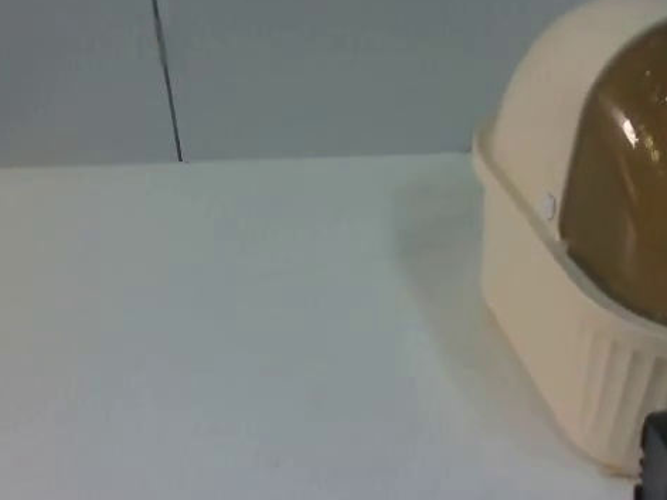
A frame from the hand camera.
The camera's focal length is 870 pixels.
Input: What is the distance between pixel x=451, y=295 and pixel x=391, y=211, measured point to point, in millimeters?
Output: ~117 mm
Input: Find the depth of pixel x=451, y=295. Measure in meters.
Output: Maybe 0.664 m.
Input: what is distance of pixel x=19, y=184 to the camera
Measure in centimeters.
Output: Maybe 78.5 cm.
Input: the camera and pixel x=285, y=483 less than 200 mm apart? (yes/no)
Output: No
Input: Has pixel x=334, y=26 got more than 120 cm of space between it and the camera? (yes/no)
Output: No
